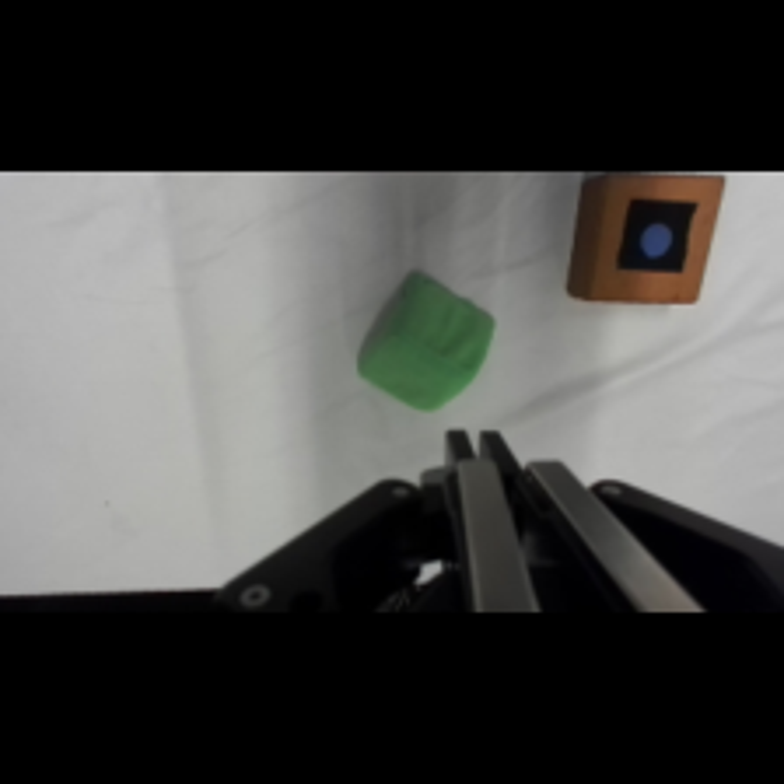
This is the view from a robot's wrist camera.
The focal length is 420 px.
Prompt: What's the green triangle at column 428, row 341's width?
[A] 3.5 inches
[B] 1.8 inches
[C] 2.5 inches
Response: A

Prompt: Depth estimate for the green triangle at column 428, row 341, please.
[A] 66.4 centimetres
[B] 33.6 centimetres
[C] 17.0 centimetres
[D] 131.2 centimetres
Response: B

